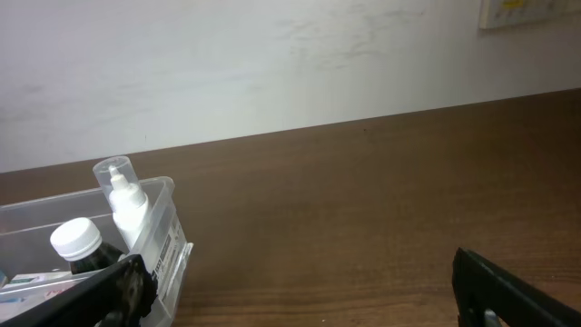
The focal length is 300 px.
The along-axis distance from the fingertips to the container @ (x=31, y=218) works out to 20 cm.
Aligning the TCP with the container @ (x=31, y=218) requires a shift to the left.
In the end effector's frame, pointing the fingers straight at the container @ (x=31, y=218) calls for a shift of 29 cm to the left and 12 cm down.
